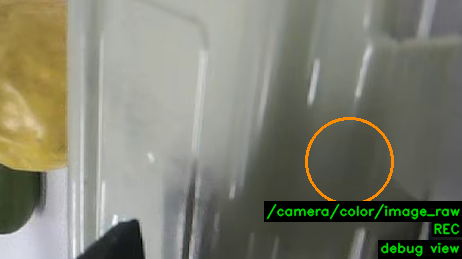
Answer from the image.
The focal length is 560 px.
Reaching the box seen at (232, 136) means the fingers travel 1.0 centimetres left, 3.0 centimetres up and 0.3 centimetres back.
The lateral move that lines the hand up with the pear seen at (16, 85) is 9.9 centimetres left.
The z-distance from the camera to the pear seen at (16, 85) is 21.3 centimetres.
